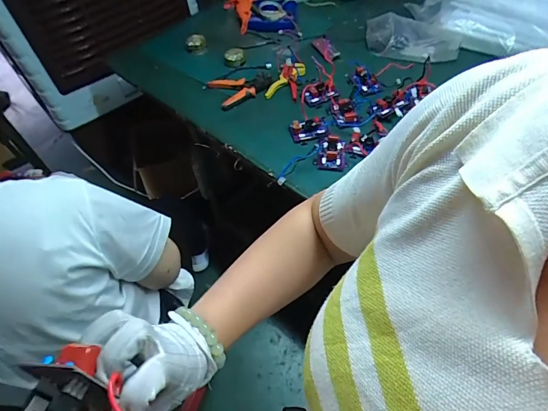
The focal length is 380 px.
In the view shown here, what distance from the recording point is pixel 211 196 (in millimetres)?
1315

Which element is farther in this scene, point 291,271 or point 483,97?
point 291,271

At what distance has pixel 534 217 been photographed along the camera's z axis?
0.17 m

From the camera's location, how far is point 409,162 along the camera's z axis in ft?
0.87

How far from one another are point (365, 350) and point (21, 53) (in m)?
1.49

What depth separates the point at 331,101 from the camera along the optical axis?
104.8 cm

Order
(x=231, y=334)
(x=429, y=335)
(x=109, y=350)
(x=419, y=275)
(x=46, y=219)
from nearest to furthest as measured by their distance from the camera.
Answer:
(x=429, y=335) → (x=419, y=275) → (x=109, y=350) → (x=231, y=334) → (x=46, y=219)

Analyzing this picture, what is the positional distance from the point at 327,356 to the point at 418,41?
1.14 m

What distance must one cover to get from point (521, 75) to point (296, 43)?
3.571 feet

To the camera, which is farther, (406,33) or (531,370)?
(406,33)

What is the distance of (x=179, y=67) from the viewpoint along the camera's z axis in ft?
3.73

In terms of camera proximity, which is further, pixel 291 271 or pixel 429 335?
pixel 291 271

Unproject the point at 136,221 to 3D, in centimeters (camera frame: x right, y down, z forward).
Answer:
(-23.4, 2.6, 63.9)

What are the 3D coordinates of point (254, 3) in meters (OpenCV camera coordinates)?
(-0.069, -0.709, 1.324)

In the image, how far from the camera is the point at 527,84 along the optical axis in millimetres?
218

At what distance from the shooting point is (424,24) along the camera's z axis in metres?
1.15

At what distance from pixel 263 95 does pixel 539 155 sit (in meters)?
0.96

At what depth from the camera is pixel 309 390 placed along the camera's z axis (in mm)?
264

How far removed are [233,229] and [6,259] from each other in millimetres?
969

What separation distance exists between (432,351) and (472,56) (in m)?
1.20

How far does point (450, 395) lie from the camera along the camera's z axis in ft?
0.59

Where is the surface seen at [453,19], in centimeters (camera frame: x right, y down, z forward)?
(55.0, -57.0, 115.4)

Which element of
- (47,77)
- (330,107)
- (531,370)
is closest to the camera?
(531,370)
